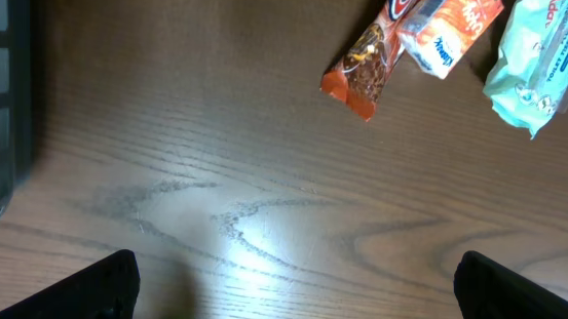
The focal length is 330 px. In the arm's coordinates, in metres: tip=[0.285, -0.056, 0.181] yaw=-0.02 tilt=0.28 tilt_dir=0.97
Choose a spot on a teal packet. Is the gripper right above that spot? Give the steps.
Teal packet: at (556, 18)
Going straight down, the gripper lands at: (258, 142)
Gap right in the picture ≈ 0.226 m
Gap up in the picture ≈ 0.100 m
Picture right, in the arm's axes = (cos(yaw), sin(yaw)) = (cos(-0.02), sin(-0.02)) = (1.000, -0.020)
Picture up, in the arm's axes = (-sin(yaw), cos(yaw)) = (0.020, 1.000)
Move = gap right × picture right + gap up × picture up = 0.226 × (1.000, -0.020) + 0.100 × (0.020, 1.000) = (0.228, 0.095) m
Goal = tip + move = (0.285, -0.056) + (0.228, 0.095) = (0.513, 0.039) m
Length of the move = √(0.228² + 0.095²) = 0.247 m
Lined up (within 0.02 m)? 0.247 ≥ 0.02, so no
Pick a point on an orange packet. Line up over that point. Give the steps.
Orange packet: at (449, 18)
Going straight down, the gripper lands at: (258, 142)
Gap right in the picture ≈ 0.133 m
Gap up in the picture ≈ 0.095 m
Picture right, in the arm's axes = (cos(yaw), sin(yaw)) = (cos(-0.02), sin(-0.02)) = (1.000, -0.020)
Picture up, in the arm's axes = (-sin(yaw), cos(yaw)) = (0.020, 1.000)
Move = gap right × picture right + gap up × picture up = 0.133 × (1.000, -0.020) + 0.095 × (0.020, 1.000) = (0.135, 0.092) m
Goal = tip + move = (0.285, -0.056) + (0.135, 0.092) = (0.420, 0.036) m
Length of the move = √(0.135² + 0.092²) = 0.163 m
Lined up before the move (within 0.02 m)? 0.163 ≥ 0.02, so no
